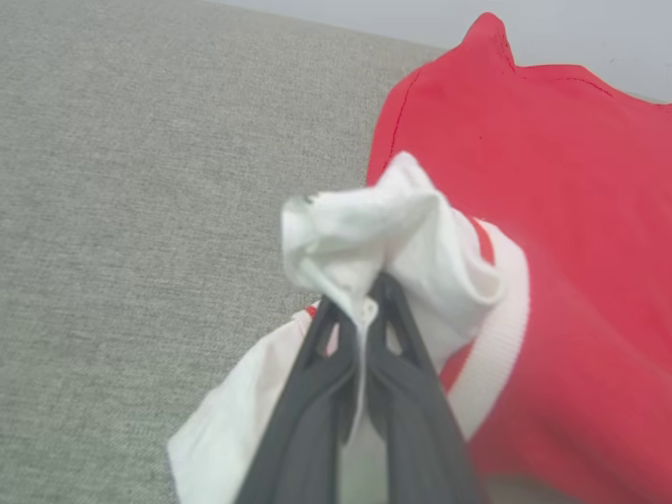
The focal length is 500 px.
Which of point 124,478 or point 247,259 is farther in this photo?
point 247,259

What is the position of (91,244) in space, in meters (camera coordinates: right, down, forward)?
(-0.091, -0.003, 0.194)

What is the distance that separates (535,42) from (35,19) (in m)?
0.489

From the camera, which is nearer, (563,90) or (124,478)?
(124,478)

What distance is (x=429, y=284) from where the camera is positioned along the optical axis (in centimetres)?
9.4

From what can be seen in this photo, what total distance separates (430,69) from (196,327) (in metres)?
0.226

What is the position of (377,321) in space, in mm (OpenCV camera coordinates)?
(7, 12, 85)

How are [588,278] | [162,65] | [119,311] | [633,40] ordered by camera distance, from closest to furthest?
[119,311]
[588,278]
[162,65]
[633,40]

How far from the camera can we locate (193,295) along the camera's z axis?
184mm

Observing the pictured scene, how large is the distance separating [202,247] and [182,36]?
19.5cm

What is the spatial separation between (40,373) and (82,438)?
0.026m

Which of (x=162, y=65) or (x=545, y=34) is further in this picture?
(x=545, y=34)

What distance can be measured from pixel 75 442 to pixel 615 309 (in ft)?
0.677

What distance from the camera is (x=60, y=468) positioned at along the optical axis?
0.144 meters

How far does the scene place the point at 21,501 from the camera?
0.138 m

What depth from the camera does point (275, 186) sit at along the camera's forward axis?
0.229 metres

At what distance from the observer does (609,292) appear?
0.692 ft

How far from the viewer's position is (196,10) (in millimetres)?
370

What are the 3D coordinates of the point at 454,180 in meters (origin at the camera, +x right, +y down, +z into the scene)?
(0.060, -0.036, 0.246)

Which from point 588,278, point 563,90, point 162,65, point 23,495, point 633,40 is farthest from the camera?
point 633,40

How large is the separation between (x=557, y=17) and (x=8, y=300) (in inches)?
22.81

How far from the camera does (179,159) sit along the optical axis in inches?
9.14

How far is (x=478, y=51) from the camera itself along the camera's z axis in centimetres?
33.1
